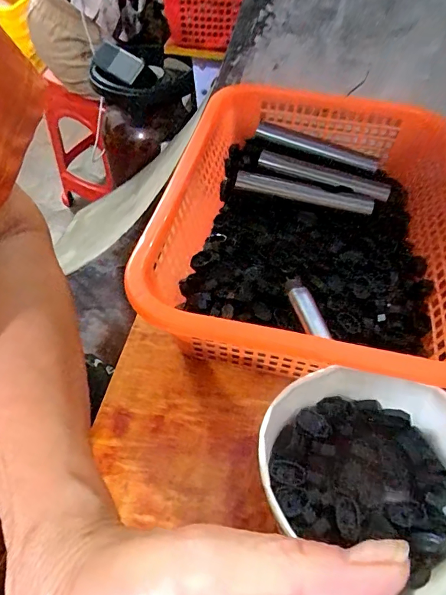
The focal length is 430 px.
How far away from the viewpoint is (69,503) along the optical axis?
6.29 inches

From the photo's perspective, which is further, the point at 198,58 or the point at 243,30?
the point at 198,58

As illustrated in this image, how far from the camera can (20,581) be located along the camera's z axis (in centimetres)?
14.9

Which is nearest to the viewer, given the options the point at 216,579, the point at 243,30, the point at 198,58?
the point at 216,579

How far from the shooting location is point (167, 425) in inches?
12.44

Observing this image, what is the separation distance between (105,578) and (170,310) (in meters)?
0.158

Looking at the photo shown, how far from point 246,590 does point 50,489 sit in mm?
87

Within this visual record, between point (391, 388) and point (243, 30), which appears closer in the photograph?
point (391, 388)

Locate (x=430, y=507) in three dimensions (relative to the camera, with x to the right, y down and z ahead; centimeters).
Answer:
(12.6, 12.7, 26.0)

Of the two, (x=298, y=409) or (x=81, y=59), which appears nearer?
(x=298, y=409)

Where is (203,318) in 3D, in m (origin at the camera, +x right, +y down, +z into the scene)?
(-0.012, 0.013, 0.265)

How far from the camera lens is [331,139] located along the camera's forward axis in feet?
1.552

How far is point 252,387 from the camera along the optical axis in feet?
1.108

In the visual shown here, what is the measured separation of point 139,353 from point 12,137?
0.182 m

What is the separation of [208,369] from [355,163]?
28.5cm

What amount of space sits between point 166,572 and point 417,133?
1.533 ft

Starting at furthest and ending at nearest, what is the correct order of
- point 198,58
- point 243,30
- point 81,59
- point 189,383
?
point 81,59, point 198,58, point 243,30, point 189,383

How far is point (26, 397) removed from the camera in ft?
0.650

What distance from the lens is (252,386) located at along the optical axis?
338 millimetres

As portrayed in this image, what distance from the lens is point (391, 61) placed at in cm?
42.1

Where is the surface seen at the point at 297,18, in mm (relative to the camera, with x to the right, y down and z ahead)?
(74, -281, 432)

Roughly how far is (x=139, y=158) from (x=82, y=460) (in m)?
0.931

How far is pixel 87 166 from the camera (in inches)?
69.74
